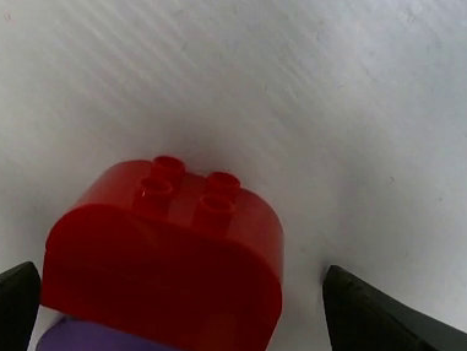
Can you estimate how wide the red lego near [166, 255] actually is? No need to be exact. -> 57 millimetres.
How much distance separates the camera from the red lego near [166, 255]? No need to be exact. -> 118 millimetres.
